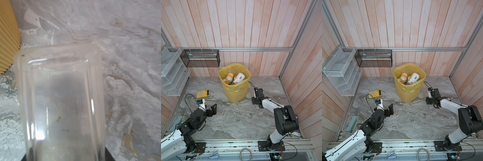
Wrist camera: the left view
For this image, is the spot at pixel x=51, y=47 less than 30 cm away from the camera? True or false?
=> true
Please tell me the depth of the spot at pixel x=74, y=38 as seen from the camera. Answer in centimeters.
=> roughly 16.0 cm
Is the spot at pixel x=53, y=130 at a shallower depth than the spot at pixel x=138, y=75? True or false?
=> true
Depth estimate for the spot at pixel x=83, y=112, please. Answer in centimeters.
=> roughly 14.2 cm
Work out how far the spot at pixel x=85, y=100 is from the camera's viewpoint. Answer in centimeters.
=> roughly 14.5 cm
